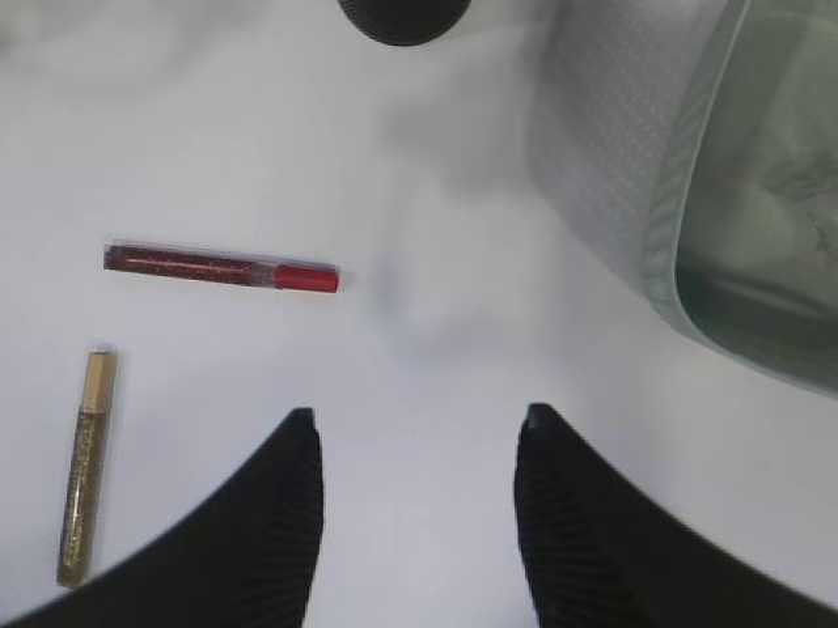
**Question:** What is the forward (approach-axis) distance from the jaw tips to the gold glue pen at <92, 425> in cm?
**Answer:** Roughly 19.7 cm

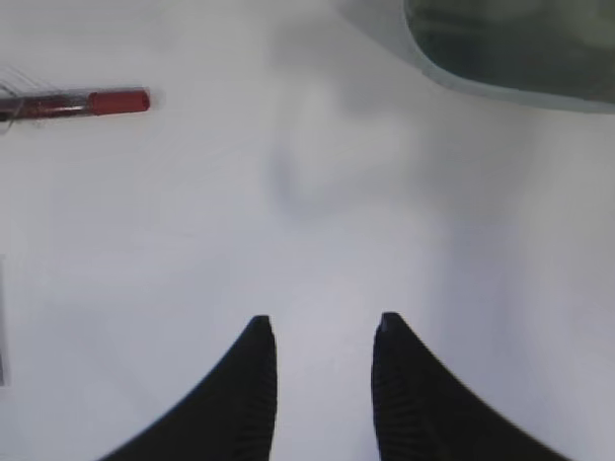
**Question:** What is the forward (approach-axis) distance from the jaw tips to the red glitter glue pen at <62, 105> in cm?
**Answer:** Roughly 21.1 cm

